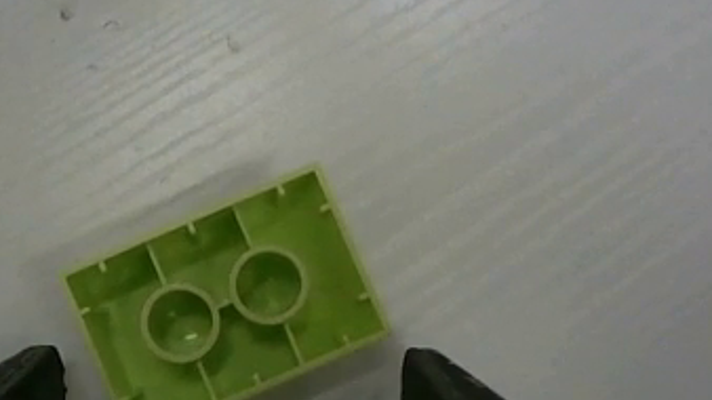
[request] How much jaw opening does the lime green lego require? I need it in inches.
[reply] 1.2
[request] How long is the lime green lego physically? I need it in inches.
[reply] 1.8
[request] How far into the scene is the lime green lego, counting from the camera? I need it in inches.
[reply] 5.5
